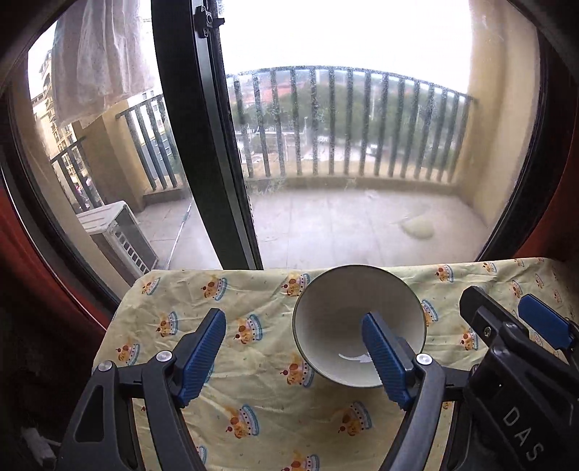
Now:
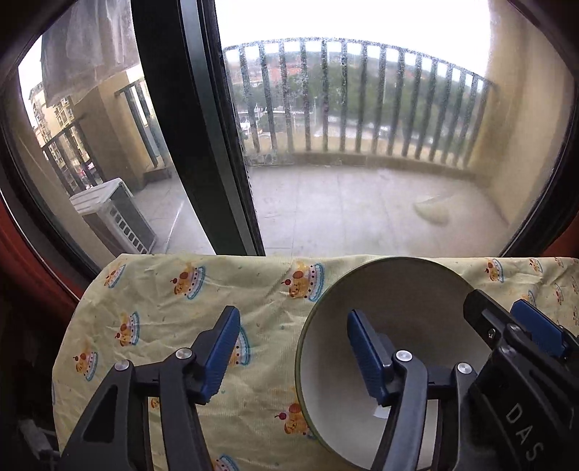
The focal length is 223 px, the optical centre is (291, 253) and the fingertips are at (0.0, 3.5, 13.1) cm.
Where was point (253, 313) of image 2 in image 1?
[263, 307]
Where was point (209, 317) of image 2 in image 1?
[231, 312]
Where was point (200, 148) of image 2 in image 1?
[210, 172]
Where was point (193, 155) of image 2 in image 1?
[203, 179]
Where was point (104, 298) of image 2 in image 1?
[143, 303]
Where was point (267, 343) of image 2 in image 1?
[274, 325]
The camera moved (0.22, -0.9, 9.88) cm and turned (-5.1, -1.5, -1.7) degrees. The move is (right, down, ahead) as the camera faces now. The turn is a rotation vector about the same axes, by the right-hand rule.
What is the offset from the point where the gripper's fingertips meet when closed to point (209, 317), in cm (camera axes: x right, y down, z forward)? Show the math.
Same point in image 1: (231, 312)
Lens distortion: too large to triangulate
Depth by eye: about 18.3 cm
Right of the camera: about -7.4 cm
Down from the camera: about 5.7 cm
From the fingertips = (right, down, depth) - fingertips = (-7.4, 5.7, 18.3) - (0.0, 3.5, 13.1) = (-7.4, 2.2, 5.2) cm
Between the fingers? no
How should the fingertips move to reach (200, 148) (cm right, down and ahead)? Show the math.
Same point in image 1: (210, 172)
Lens distortion: too large to triangulate
Depth by eye: about 25.2 cm
Right of the camera: about -12.0 cm
Down from the camera: about -13.9 cm
From the fingertips = (right, down, depth) - fingertips = (-12.0, -13.9, 25.2) - (0.0, 3.5, 13.1) = (-12.0, -17.4, 12.1) cm
Between the fingers? no
